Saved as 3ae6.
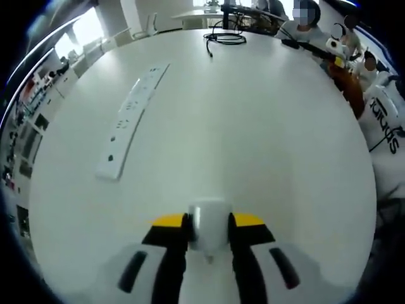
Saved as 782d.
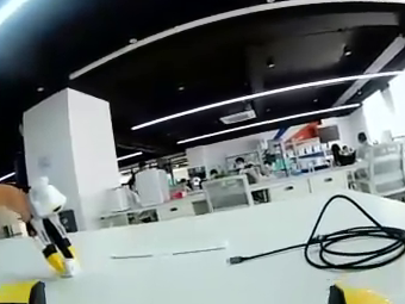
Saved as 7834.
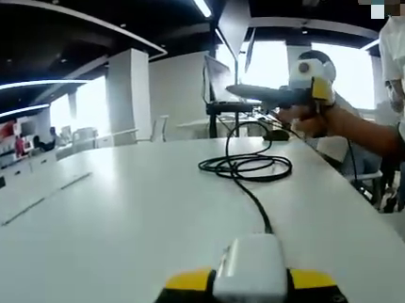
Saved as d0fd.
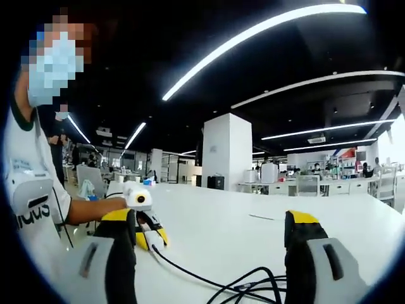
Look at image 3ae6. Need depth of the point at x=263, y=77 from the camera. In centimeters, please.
24.1 cm
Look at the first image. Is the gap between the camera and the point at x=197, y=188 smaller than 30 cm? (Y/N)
Y
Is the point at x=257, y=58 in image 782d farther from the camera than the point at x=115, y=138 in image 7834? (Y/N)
Y
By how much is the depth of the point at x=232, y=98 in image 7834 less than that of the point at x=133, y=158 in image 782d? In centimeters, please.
469.4 cm
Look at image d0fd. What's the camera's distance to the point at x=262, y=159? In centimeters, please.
540.4 cm
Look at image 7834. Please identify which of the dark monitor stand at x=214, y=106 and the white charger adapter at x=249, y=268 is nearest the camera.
The white charger adapter
